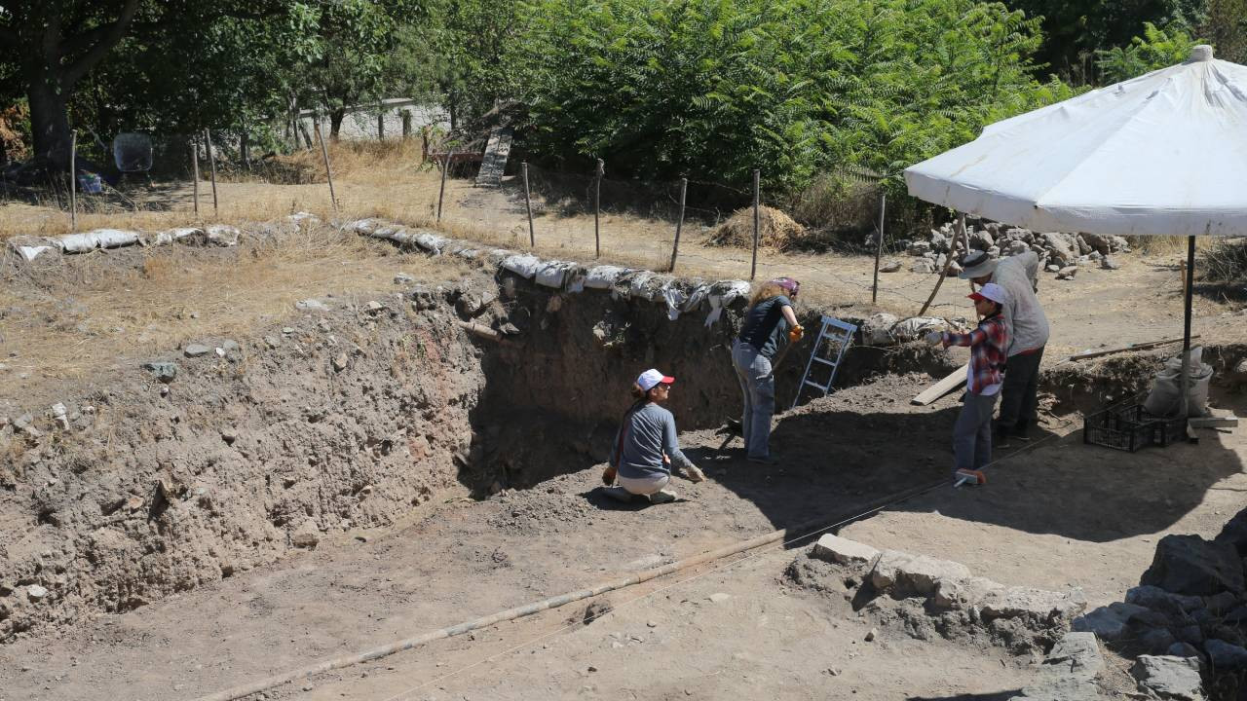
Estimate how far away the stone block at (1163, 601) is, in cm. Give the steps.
Edge pixels: (1127, 591), (1201, 608)
Actual size ≈ 38.1 cm
Apparent size = √((1201 - 1127)² + (608 - 591)²) = 76 px
Focal length ≈ 1070 px
Distance = focal length · actual size / apparent size = 1070 · 38.1 / 76 = 536.4 cm
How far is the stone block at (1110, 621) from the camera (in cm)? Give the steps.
Edge pixels: (1074, 630), (1147, 608)
Actual size ≈ 36.7 cm
Apparent size = √((1147 - 1074)² + (630 - 608)²) = 76 px
Distance = focal length · actual size / apparent size = 1070 · 36.7 / 76 = 516.7 cm
